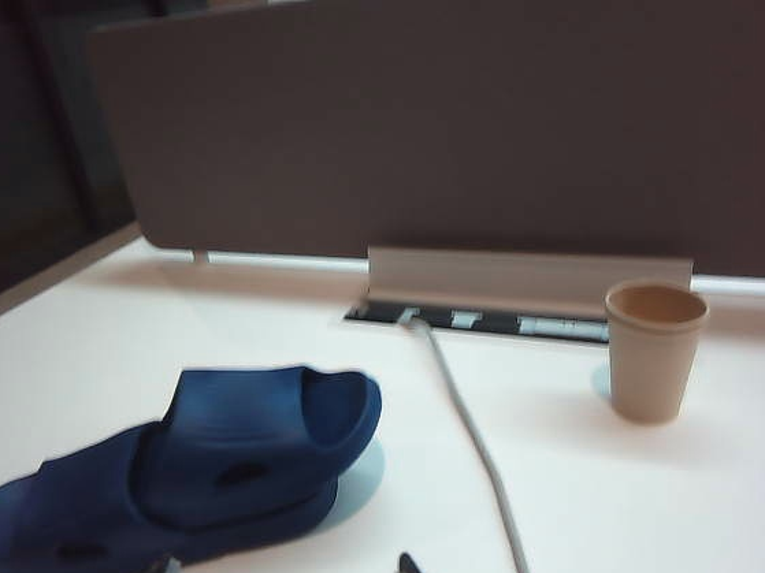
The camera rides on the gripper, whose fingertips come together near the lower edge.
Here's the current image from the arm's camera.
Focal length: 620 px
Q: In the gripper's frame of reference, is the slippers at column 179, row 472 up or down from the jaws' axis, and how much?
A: 22.1 centimetres down
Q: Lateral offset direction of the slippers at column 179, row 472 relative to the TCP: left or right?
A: left
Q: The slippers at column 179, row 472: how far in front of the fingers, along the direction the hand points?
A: 24.1 centimetres
